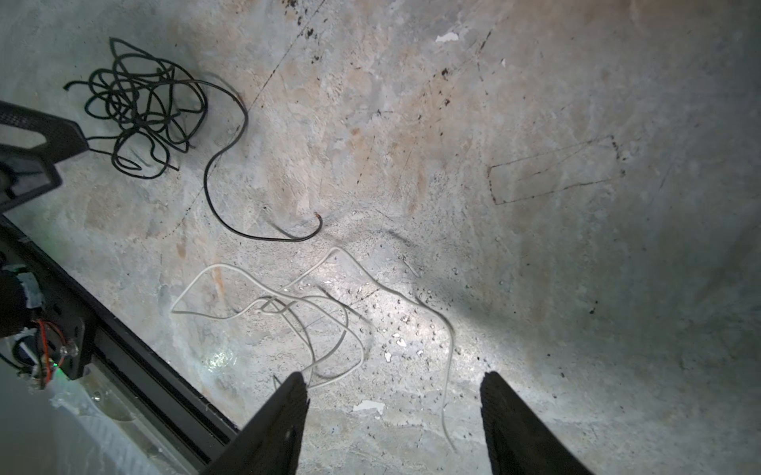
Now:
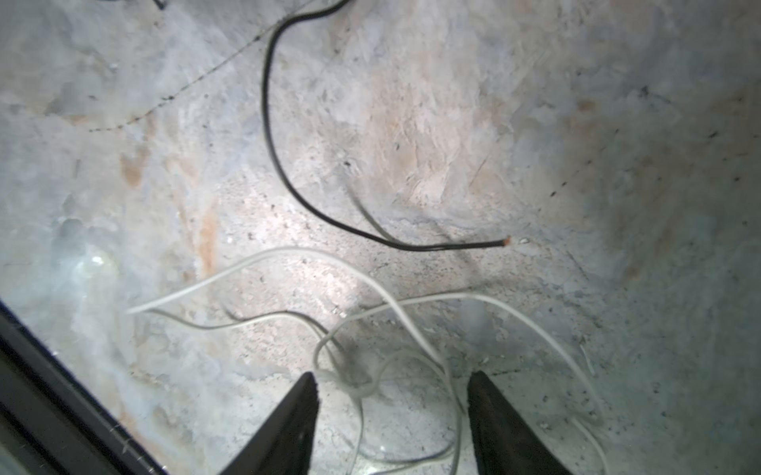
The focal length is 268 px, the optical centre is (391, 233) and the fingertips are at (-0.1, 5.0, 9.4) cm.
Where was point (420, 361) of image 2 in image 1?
[329, 303]
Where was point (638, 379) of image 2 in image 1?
[443, 269]
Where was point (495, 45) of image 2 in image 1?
[307, 123]
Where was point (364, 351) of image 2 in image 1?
[301, 307]
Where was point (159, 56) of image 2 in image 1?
[181, 192]
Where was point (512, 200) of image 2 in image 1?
[341, 193]
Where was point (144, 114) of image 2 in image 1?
[181, 221]
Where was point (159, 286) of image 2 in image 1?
[204, 306]
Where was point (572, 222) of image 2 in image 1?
[372, 192]
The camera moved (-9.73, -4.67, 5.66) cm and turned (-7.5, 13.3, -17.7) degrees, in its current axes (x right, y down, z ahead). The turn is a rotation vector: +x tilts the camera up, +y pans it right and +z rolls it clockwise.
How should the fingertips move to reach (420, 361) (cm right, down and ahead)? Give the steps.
Same point in image 1: (329, 303)
Lens distortion: small
Without the rotation = (329, 303) rotated by (7.5, -13.3, 17.7) degrees = (247, 238)
Disparity in x = 247 − 420 = -173 px
Pixels from centre = 247 − 391 = -144 px
Depth = (focal length × move right − pixels from centre × move ahead) / disparity = (268 × (-9.73) − (-144) × 5.66) / (-173) = (-2607.64 − (-815.04)) / (-173) = -1792.6 / (-173) = 10.4 cm
Right of the camera ≈ 1.1 cm
Down from the camera ≈ 4.7 cm
Offset = (right, down, depth) − fingertips = (1.1, 4.7, 10.4) − (-0.1, 5.0, 9.4) = (1.2, -0.3, 1.0) cm
Would closing now pinch that exact spot? maybe
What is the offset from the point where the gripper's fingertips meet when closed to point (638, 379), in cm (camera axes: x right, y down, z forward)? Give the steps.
Same point in image 1: (443, 269)
Lens distortion: small
Without the rotation = (443, 269) rotated by (7.5, -13.3, 17.7) degrees = (373, 238)
Disparity in x = 373 − 638 = -265 px
Pixels from centre = 373 − 391 = -18 px
Depth = (focal length × move right − pixels from centre × move ahead) / disparity = (268 × (-9.73) − (-18) × 5.66) / (-265) = (-2607.64 − (-101.88)) / (-265) = -2505.76 / (-265) = 9.5 cm
Right of the camera ≈ 8.7 cm
Down from the camera ≈ 4.8 cm
Offset = (right, down, depth) − fingertips = (8.7, 4.8, 9.5) − (-0.1, 5.0, 9.4) = (8.8, -0.2, 0.1) cm
Would closing now pinch that exact spot? no
